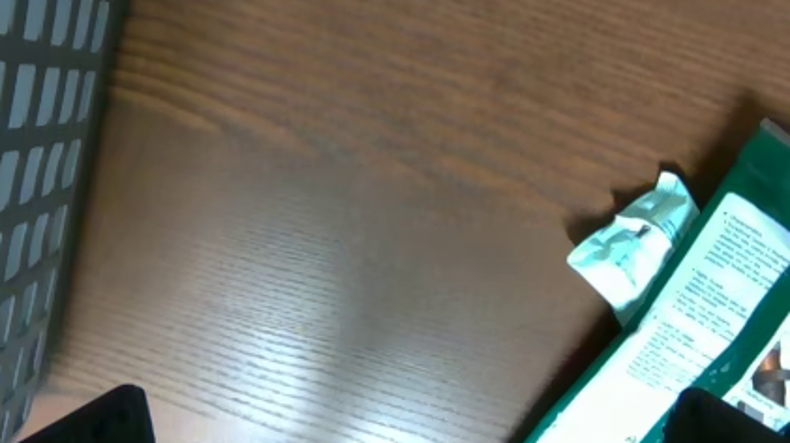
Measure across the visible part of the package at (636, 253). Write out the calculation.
Physical size ≈ 7.4 cm
Edges: (596, 289), (692, 205)
Size in the image = √((692 − 596)² + (289 − 205)²) = 128 px
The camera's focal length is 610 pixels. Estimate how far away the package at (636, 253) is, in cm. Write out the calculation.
Depth = focal length × physical size ÷ size in the image = 610 × 7.4 ÷ 128 = 35.3 cm
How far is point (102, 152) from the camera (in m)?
0.371
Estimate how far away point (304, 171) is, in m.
0.373
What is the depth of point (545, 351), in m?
0.390
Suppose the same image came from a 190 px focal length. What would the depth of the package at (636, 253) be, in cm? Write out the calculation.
Depth = focal length × physical size ÷ size in the image = 190 × 7.4 ÷ 128 = 11.0 cm
